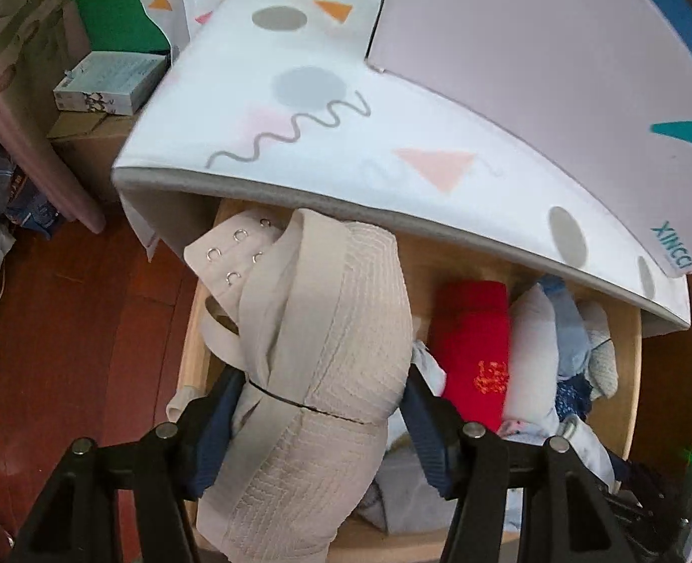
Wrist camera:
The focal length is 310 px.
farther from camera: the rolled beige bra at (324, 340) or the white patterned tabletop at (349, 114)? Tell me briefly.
The farther one is the white patterned tabletop.
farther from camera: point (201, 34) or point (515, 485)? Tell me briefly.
The farther one is point (201, 34).
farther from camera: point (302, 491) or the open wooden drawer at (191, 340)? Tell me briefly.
The farther one is the open wooden drawer at (191, 340).
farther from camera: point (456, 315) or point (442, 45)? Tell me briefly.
The farther one is point (456, 315).
